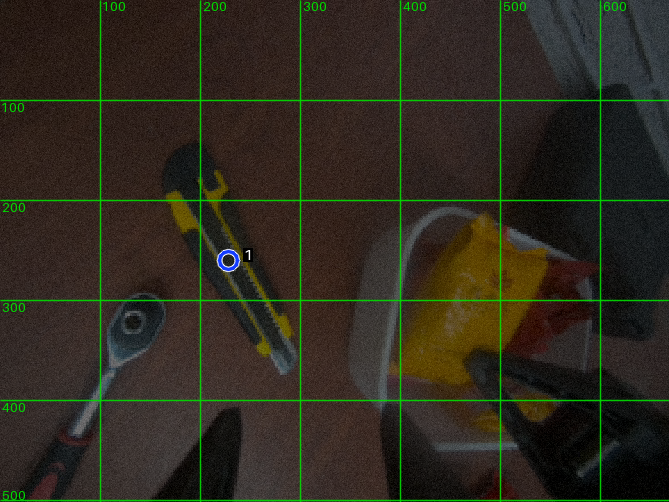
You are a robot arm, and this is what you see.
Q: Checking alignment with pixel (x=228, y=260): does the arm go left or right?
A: It's left for pixel (x=228, y=260).
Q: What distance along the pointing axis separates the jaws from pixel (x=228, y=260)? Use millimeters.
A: Around 108 millimetres to go.
